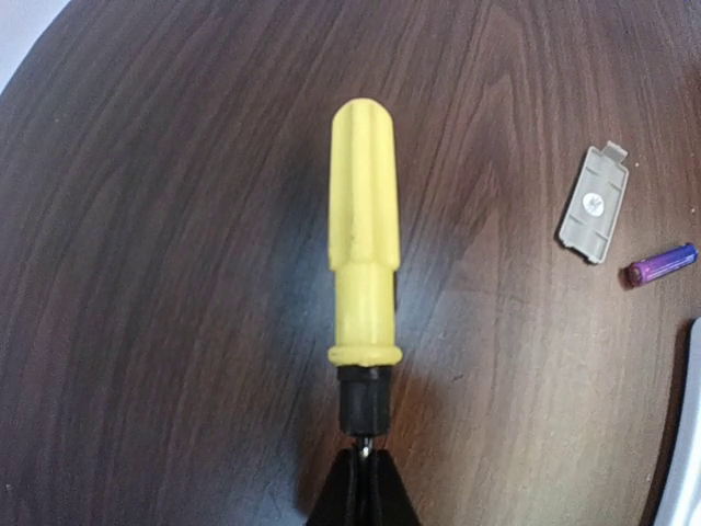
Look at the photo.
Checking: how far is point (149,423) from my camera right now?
13.3 centimeters.

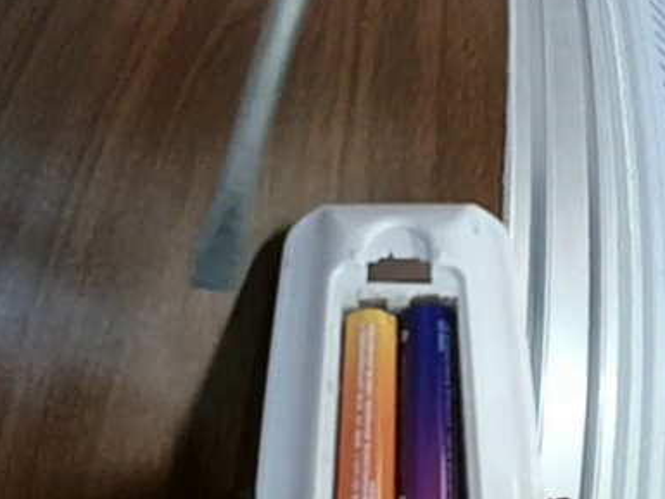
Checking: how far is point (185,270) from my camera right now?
12.1 centimeters.

